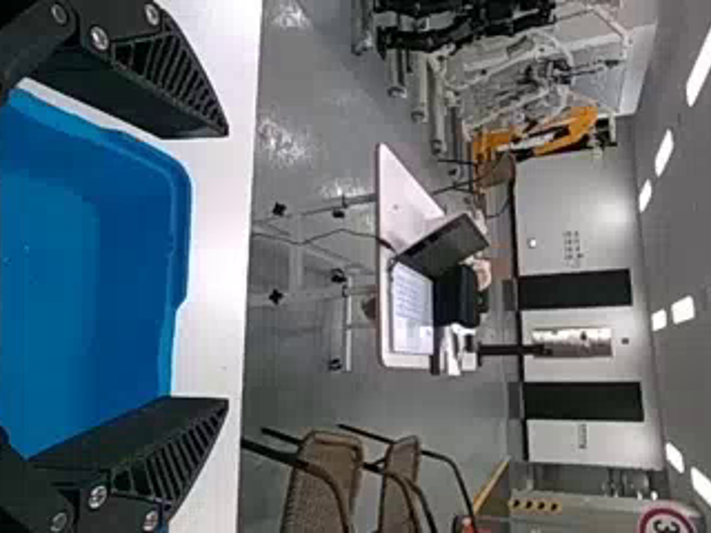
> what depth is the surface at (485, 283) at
About 211.9 centimeters.
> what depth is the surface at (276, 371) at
About 199.8 centimeters.
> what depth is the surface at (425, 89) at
About 412.8 centimeters.
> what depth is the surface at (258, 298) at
About 146.3 centimeters.
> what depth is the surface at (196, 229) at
About 55.1 centimeters.
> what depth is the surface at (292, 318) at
About 213.6 centimeters.
